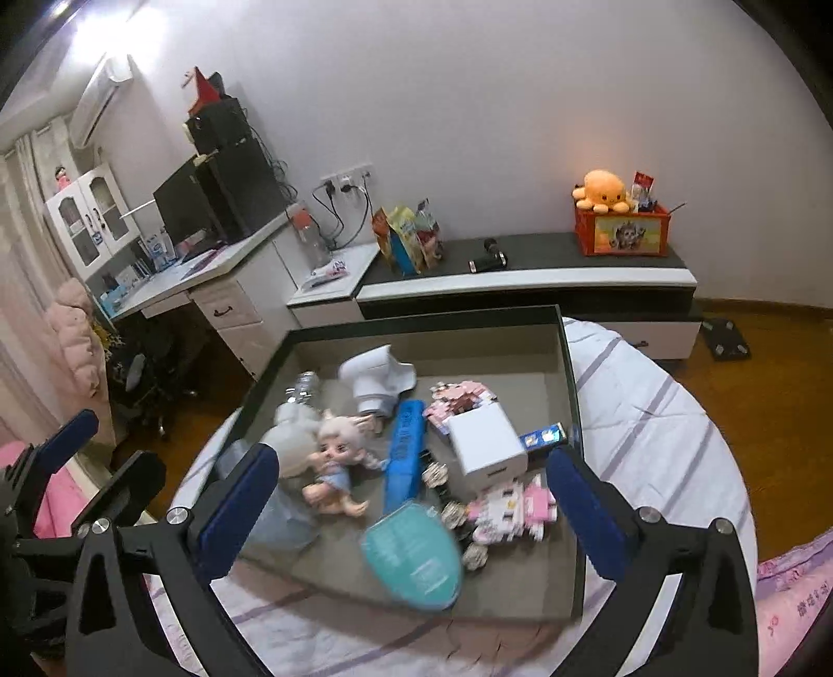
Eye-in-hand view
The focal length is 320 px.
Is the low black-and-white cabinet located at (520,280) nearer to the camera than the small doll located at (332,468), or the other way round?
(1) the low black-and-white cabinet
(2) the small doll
2
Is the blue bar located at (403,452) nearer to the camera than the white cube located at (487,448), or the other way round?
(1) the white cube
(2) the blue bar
1
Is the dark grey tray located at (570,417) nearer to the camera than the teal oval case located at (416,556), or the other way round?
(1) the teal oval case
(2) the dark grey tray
1
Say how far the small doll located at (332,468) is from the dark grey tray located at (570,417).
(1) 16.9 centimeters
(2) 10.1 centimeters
1
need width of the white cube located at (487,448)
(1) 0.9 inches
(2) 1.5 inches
2
